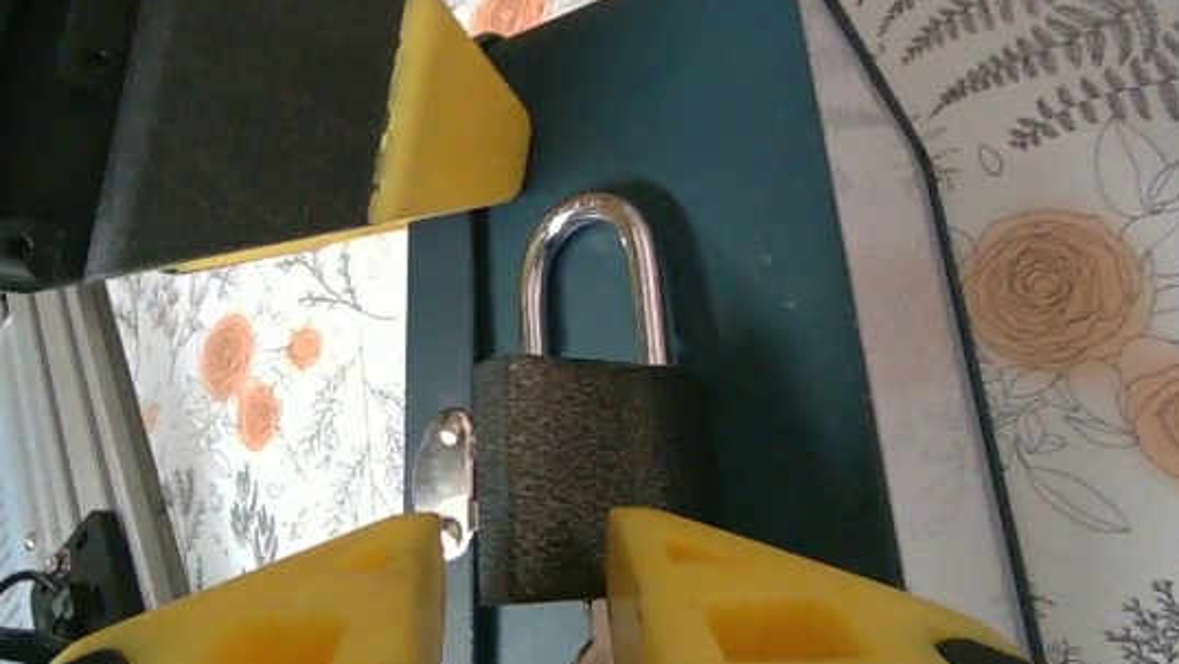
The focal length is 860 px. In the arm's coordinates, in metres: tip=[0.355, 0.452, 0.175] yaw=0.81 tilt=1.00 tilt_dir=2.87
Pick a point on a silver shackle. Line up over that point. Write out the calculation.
Silver shackle: pixel (647, 285)
Going straight down, the gripper lands at: (529, 549)
Error right in the image: about 0.006 m
Error up in the image: about 0.034 m
Image right, in the arm's axes = (cos(yaw), sin(yaw)) = (cos(0.81), sin(0.81)) = (0.689, 0.724)
Image up, in the arm's axes = (-sin(yaw), cos(yaw)) = (-0.724, 0.689)
Move = error right * image right + error up * image up = 0.006 * (0.689, 0.724) + 0.034 * (-0.724, 0.689) = (-0.020, 0.028) m
Target = tip + move = (0.355, 0.452) + (-0.020, 0.028) = (0.335, 0.480) m
Length of the move = sqrt((-0.020)^2 + 0.028^2) = 0.034 m
Lined up already (within 0.02 m)? 0.034 >= 0.02, so no
